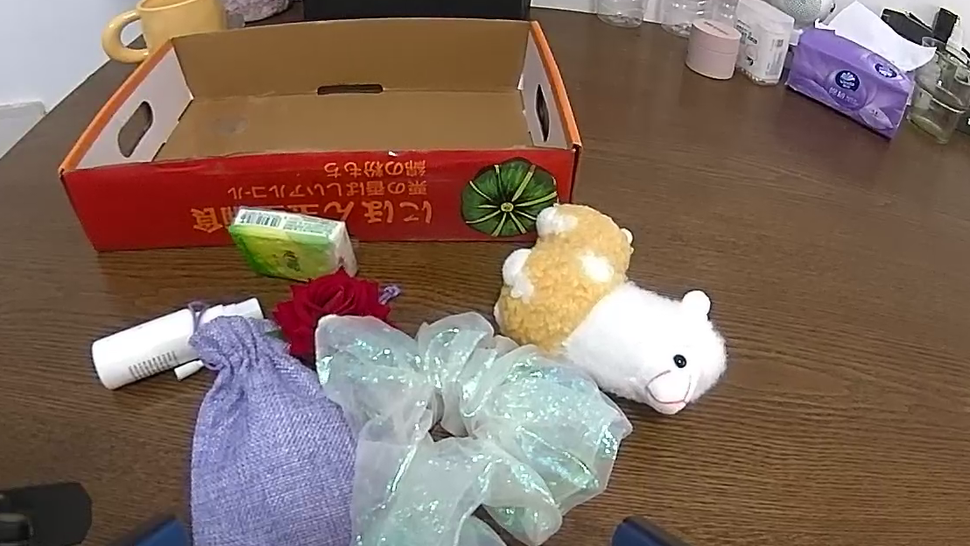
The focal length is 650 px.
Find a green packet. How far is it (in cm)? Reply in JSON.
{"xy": [293, 252], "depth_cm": 36.0}
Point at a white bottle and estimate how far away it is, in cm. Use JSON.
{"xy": [149, 349], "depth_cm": 33.2}
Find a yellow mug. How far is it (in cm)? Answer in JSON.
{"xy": [171, 20], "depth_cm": 59.3}
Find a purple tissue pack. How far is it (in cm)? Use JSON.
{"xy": [849, 81], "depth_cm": 51.4}
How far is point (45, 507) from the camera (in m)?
0.16
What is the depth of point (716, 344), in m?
0.29
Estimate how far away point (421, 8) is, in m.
0.64
